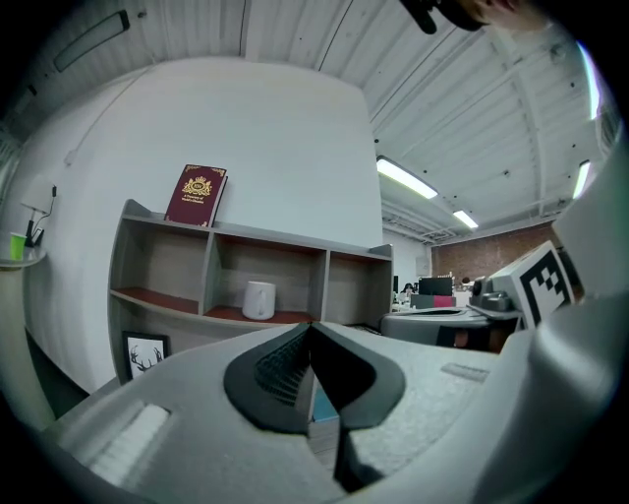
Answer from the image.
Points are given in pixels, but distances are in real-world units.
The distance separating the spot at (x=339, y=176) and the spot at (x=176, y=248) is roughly 0.70 meters.
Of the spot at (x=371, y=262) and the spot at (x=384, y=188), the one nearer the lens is the spot at (x=371, y=262).
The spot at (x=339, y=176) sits 0.63 meters from the camera.
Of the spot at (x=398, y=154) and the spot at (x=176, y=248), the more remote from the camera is the spot at (x=398, y=154).
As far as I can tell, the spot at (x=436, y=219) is 3.13 meters from the camera.
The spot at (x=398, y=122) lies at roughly 1.25 meters from the camera.
